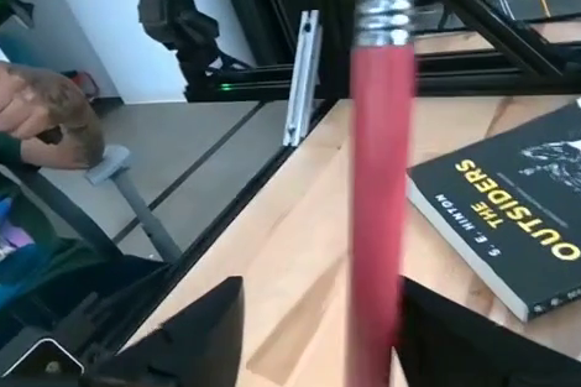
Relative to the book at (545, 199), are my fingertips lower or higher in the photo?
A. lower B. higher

A. lower

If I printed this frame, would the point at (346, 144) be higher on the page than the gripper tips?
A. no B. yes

B. yes

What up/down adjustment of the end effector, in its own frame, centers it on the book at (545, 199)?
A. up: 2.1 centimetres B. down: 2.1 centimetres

B. down: 2.1 centimetres

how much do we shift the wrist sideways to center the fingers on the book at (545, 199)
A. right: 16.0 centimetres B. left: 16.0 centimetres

A. right: 16.0 centimetres

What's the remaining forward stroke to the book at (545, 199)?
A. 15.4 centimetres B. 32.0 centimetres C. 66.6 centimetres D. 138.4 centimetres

A. 15.4 centimetres

